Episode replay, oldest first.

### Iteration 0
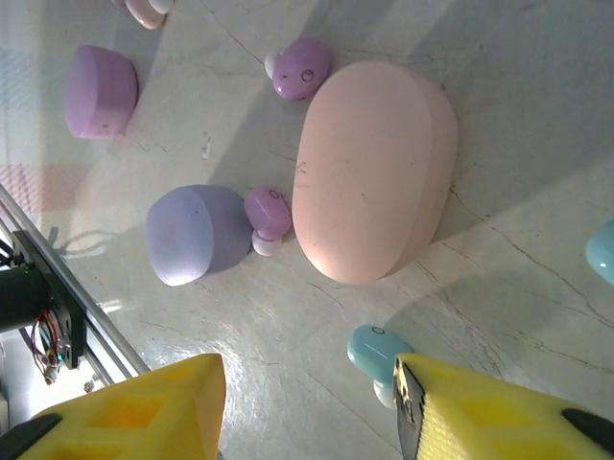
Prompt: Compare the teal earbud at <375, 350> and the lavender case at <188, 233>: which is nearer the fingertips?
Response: teal earbud

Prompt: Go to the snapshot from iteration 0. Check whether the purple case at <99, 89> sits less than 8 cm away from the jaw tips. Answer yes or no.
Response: no


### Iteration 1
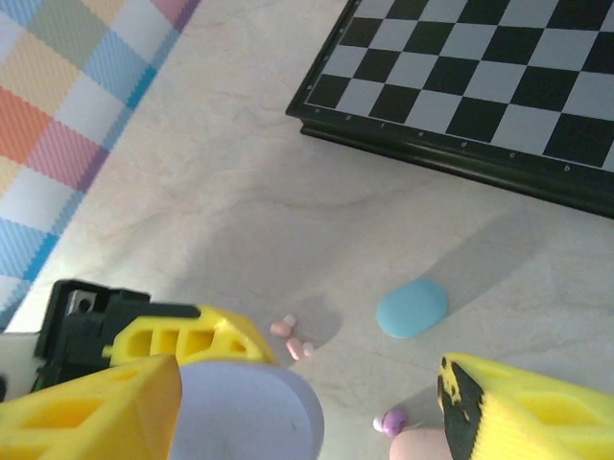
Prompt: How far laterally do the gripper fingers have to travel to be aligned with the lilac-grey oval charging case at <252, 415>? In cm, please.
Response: left by 1.7


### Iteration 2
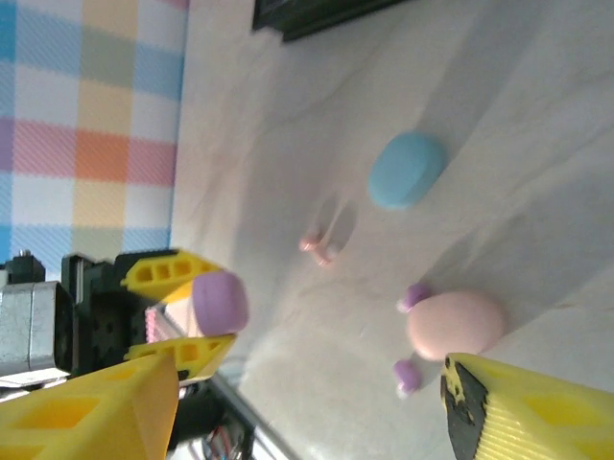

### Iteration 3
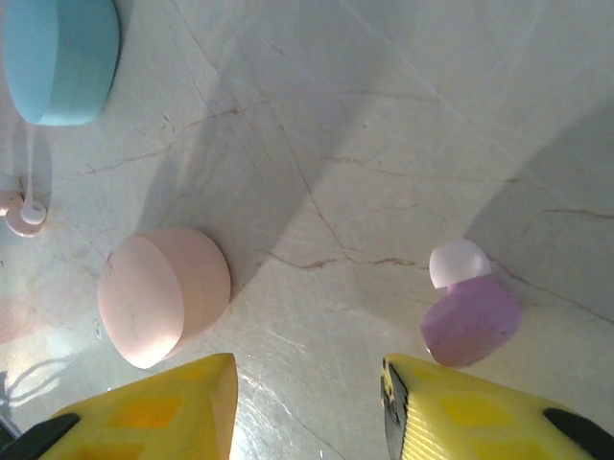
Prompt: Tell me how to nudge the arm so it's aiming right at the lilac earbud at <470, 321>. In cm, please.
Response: right by 3.5, up by 2.0

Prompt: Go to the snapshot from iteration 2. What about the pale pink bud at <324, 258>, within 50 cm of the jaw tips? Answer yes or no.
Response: yes

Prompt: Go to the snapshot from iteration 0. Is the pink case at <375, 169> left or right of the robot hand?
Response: right

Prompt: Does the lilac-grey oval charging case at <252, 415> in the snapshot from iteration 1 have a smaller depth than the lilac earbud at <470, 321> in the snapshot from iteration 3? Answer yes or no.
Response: no

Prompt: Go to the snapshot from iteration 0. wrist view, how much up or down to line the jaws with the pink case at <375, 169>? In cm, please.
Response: up by 4.5

